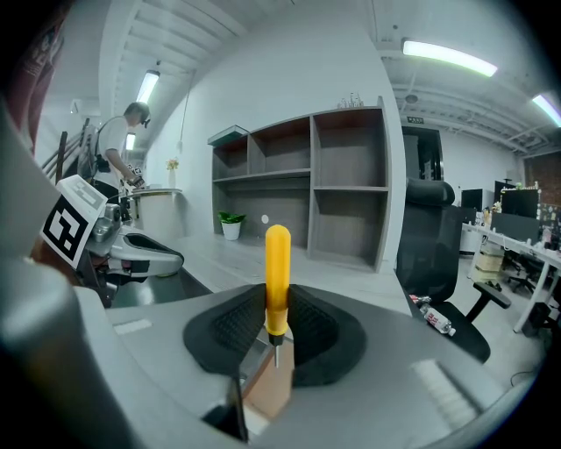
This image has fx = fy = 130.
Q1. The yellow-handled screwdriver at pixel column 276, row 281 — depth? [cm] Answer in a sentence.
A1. From the viewpoint of this photo, the yellow-handled screwdriver at pixel column 276, row 281 is 10.3 centimeters away.

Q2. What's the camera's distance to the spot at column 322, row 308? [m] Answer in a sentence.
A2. The z-distance from the camera to the spot at column 322, row 308 is 0.068 meters.

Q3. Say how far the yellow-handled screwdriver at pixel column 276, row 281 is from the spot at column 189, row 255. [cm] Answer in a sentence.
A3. The yellow-handled screwdriver at pixel column 276, row 281 and the spot at column 189, row 255 sit about 54.0 centimeters from each other.

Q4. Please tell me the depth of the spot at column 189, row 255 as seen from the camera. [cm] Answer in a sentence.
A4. The spot at column 189, row 255 appears at a camera distance of 48.2 centimeters.

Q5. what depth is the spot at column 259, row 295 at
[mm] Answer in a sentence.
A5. The camera sees the spot at column 259, row 295 at a depth of 95 millimeters.

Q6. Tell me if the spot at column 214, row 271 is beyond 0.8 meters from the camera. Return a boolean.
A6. False

